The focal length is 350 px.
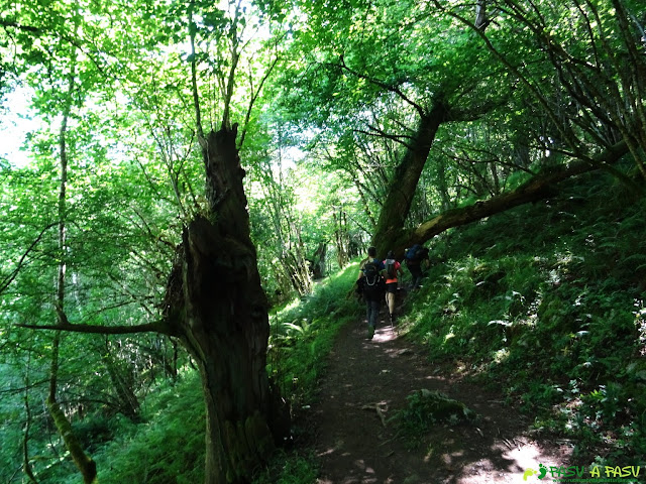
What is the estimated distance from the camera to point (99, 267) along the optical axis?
8.06 meters

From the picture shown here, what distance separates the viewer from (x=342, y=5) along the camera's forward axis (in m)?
6.61

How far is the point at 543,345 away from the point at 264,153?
38.3 ft

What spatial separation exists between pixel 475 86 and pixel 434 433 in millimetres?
8668

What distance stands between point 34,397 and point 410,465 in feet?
48.8

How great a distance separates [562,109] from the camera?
24.5 feet

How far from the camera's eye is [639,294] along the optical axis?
15.4 feet

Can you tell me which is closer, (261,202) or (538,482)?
(538,482)

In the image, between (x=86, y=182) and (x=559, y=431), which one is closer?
(x=559, y=431)

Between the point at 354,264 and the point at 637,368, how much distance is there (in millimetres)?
16238

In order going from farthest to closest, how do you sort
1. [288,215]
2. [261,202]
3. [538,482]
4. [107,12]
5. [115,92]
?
1. [288,215]
2. [261,202]
3. [115,92]
4. [107,12]
5. [538,482]

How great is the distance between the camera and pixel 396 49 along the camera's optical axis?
9203 mm

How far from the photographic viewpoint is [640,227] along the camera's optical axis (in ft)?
20.2

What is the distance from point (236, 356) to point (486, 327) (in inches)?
172

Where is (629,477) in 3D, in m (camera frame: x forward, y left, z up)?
(2.91, -2.57, -1.98)

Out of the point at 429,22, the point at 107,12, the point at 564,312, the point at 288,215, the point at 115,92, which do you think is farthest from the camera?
the point at 288,215

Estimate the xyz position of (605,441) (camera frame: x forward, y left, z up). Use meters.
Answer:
(3.37, -2.74, -1.93)

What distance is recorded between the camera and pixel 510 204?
1046cm

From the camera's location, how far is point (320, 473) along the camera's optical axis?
424 cm

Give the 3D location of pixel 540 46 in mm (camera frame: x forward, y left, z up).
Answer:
(5523, -3460, 3107)

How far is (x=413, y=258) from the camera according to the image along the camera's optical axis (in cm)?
1052

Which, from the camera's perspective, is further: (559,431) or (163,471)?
(163,471)

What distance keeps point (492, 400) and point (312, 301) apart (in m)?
8.89
